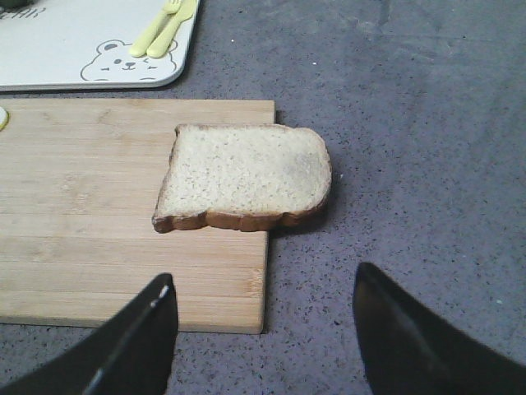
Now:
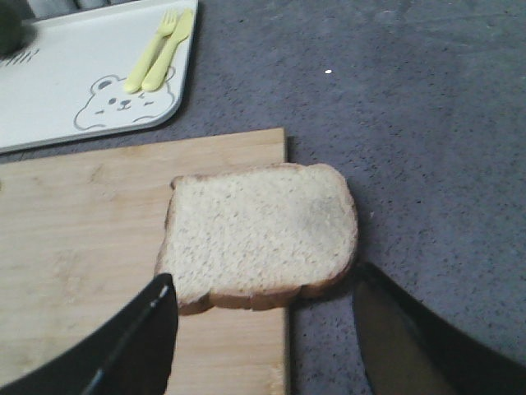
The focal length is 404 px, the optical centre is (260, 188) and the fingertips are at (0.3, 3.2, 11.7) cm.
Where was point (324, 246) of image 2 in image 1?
[303, 187]
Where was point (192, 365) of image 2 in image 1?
[186, 265]
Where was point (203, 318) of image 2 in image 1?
[198, 233]
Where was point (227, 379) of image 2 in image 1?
[216, 276]
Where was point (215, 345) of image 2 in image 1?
[207, 252]
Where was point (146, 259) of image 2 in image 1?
[150, 187]
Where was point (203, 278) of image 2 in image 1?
[202, 200]
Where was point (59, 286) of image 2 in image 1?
[68, 200]
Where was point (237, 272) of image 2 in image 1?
[231, 199]
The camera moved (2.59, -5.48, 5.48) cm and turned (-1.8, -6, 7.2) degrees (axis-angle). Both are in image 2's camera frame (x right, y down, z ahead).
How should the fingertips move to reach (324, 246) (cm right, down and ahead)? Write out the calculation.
Match in image 1: (303, 187)
Lens distortion: small
With the camera's turn undone = (303, 187) rotated by (1.8, 6, -7.2) degrees = (345, 166)
Shift in y = 166 - 246 = -80 px
Pixels from centre = 166 - 188 = -22 px
Depth = (focal length * move down - pixels from centre * move ahead) / shift = (404 * (-5.48) - (-22) * 5.48) / (-80) = (-2213.92 - (-120.56)) / (-80) = -2093.36 / (-80) = 26.2 cm
Right of the camera = (x - centre x) * depth / focal length = (324 - 260) * 26.2 / 404 = 4.2 cm
Down from the camera = (y - centre y) * depth / focal length = (246 - 188) * 26.2 / 404 = 3.8 cm
From the fingertips = (right, down, depth) - fingertips = (4.2, 3.8, 26.2) - (0.3, 3.2, 11.7) = (3.9, 0.6, 14.5) cm
Would closing now pinch that exact spot? no
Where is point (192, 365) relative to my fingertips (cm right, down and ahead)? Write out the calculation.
Match in image 1: (186, 265)
Lens distortion: small
With the camera's turn undone = (186, 265) rotated by (1.8, 6, -7.2) degrees = (238, 257)
Shift in y = 257 - 365 = -108 px
Pixels from centre = 257 - 188 = 69 px
Depth = (focal length * move down - pixels from centre * move ahead) / shift = (404 * (-5.48) - 69 * 5.48) / (-108) = (-2213.92 - 378.12) / (-108) = -2592.04 / (-108) = 24.0 cm
Right of the camera = (x - centre x) * depth / focal length = (192 - 260) * 24.0 / 404 = -4.0 cm
Down from the camera = (y - centre y) * depth / focal length = (365 - 188) * 24.0 / 404 = 10.5 cm
From the fingertips = (right, down, depth) - fingertips = (-4.0, 10.5, 24.0) - (0.3, 3.2, 11.7) = (-4.3, 7.3, 12.3) cm
Would closing now pinch that exact spot? no
